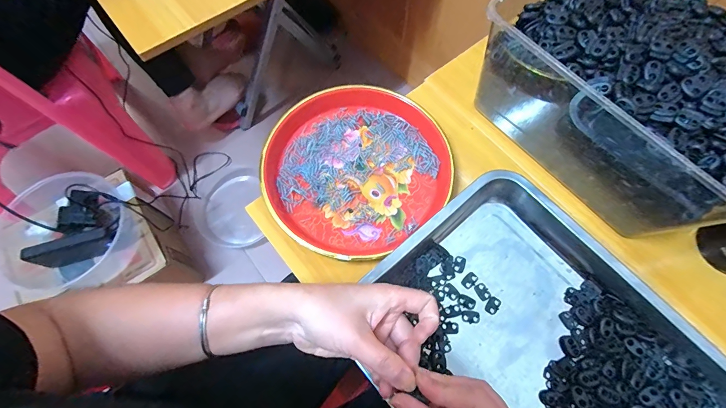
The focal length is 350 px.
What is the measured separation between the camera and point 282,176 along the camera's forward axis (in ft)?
1.419

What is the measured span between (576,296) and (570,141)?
172 millimetres

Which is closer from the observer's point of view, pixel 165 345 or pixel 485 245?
pixel 165 345

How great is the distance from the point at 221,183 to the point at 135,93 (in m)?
0.402

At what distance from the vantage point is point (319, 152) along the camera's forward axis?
1.471 feet

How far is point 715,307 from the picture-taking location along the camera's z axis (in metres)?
0.449

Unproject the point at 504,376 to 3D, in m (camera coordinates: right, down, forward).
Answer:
(0.146, 0.179, 0.361)

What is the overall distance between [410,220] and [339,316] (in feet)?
0.600

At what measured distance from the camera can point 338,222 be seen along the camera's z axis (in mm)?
414

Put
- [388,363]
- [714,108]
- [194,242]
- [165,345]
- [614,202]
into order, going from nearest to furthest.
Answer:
[388,363], [165,345], [714,108], [614,202], [194,242]

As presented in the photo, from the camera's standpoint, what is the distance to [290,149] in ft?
1.489

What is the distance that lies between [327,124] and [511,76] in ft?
0.756

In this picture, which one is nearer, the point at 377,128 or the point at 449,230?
the point at 449,230

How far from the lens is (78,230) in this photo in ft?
2.412

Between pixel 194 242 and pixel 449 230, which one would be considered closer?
pixel 449 230

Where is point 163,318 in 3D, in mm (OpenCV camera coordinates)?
(-161, 92, 281)

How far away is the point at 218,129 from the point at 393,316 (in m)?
1.016

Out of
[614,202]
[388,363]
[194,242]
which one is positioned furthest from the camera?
[194,242]

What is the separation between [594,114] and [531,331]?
0.233 metres

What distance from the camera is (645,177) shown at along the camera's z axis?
342 mm

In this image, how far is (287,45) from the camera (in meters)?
1.158

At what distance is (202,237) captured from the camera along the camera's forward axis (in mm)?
963

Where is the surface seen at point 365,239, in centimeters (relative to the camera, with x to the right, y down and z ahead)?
(0.3, 4.2, 40.7)
